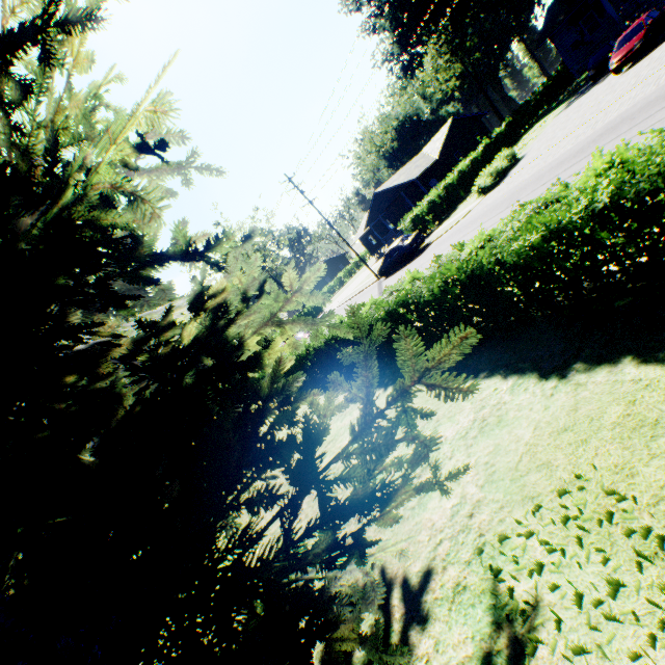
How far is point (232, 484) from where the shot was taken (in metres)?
2.18

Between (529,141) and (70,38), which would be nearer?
(70,38)

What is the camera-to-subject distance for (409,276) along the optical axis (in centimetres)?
785

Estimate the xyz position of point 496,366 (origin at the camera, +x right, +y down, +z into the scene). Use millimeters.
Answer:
(2880, 594, 5852)

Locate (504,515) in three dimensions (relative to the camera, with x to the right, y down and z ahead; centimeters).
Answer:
(185, 197, 357)

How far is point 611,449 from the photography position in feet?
10.8

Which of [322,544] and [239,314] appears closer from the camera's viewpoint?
[322,544]

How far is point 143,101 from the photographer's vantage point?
165cm

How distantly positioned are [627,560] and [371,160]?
246 ft

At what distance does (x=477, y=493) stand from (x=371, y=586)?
164cm

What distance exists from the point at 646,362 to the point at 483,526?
2.60 meters

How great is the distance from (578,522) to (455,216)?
2403cm

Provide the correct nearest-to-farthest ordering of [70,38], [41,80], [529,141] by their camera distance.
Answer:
[70,38] < [41,80] < [529,141]

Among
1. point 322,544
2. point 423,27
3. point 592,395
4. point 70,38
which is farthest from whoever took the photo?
point 423,27

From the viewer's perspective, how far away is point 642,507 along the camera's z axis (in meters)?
2.74

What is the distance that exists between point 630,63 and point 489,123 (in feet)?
233

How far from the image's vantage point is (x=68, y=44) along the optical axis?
9.55 ft

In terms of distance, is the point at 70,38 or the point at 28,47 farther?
the point at 70,38

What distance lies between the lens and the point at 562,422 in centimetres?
395

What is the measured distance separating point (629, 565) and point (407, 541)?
7.70ft

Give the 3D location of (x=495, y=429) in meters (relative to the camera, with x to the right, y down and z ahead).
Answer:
(2.28, 1.36, 4.67)

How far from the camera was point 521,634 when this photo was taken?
105 inches

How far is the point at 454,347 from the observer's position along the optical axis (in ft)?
6.66
